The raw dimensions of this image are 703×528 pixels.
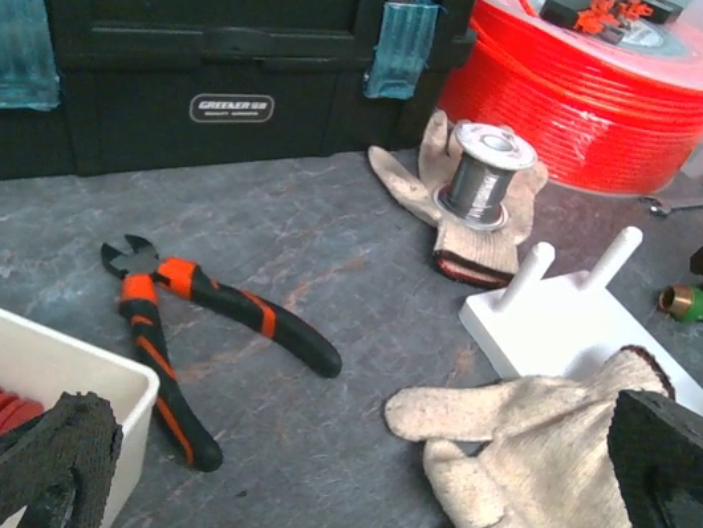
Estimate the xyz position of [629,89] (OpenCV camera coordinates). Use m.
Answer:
(0.240, -0.151, 0.435)

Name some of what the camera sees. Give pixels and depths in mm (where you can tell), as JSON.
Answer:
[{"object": "knit glove", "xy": [531, 449], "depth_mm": 264}, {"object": "small white bin", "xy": [60, 385]}, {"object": "wire spool", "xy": [486, 179]}]

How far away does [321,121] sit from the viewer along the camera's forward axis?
1.364 ft

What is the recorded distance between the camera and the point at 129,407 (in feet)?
0.666

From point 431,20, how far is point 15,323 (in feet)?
1.075

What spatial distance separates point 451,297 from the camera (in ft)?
1.177

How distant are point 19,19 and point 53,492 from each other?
0.275m

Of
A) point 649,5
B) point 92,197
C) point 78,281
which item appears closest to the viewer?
point 78,281

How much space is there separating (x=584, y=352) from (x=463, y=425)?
4.05 inches

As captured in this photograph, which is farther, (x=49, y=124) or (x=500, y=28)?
(x=500, y=28)

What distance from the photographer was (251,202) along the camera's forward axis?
15.32 inches

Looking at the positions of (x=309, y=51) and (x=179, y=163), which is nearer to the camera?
(x=309, y=51)

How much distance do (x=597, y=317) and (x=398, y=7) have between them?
0.842ft

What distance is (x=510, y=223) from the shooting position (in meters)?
0.430

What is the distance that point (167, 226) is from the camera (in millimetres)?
353

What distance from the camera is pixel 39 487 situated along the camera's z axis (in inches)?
3.00

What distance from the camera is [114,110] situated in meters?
0.336

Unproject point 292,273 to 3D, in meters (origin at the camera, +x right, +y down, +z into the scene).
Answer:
(-0.039, 0.007, 0.345)
